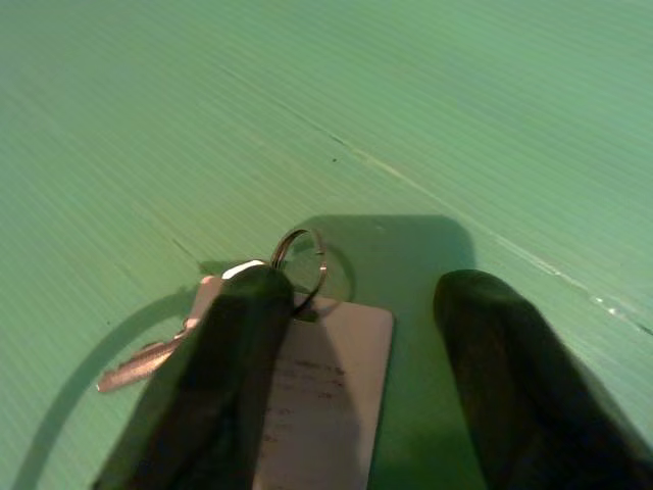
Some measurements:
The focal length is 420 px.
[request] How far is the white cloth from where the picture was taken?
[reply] Not in the image.
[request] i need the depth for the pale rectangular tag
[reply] Roughly 9.6 cm.
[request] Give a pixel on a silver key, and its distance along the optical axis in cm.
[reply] (144, 361), 11.0 cm
